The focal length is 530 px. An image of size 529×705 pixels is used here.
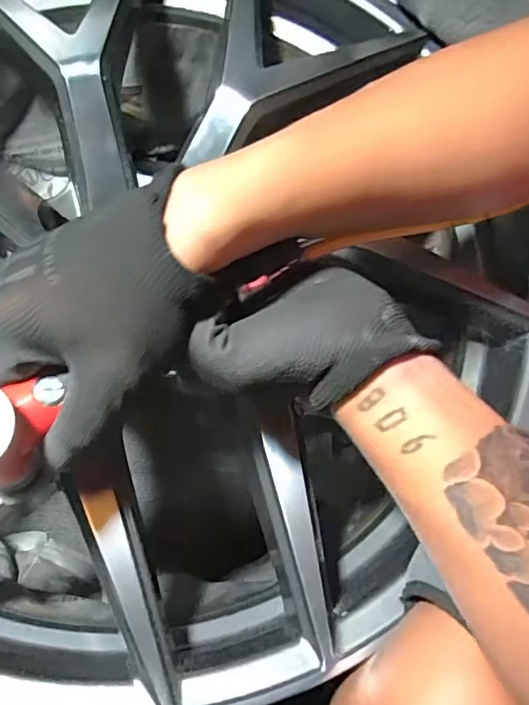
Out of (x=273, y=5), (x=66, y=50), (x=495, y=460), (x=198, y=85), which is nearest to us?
(x=495, y=460)

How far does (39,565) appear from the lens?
1.510ft

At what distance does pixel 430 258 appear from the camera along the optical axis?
42.1cm

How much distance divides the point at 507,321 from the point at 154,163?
508 mm

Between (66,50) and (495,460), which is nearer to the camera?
(495,460)

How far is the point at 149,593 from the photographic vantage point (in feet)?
0.941

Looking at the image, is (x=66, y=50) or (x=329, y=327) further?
(x=66, y=50)

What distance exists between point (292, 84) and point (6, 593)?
17.79 inches

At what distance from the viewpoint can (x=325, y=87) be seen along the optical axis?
1.501 ft

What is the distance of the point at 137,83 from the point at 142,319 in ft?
1.528

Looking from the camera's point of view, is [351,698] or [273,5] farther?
[273,5]

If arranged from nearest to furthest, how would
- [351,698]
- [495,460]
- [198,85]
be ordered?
[495,460]
[351,698]
[198,85]

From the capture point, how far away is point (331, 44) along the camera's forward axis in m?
0.530

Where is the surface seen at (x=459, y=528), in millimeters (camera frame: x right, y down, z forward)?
(77, 77, 237)

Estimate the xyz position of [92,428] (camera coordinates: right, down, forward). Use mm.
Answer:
(-79, 35, 221)

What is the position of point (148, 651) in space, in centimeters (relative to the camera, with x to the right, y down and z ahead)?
(-6.9, 16.8, 27.6)

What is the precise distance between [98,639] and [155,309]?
239 millimetres

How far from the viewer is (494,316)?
408mm

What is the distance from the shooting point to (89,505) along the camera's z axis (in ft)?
0.993

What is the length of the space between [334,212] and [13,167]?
1.769 feet

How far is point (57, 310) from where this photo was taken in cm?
20.7

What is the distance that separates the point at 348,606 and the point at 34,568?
304mm

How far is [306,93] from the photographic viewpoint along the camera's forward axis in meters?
0.452
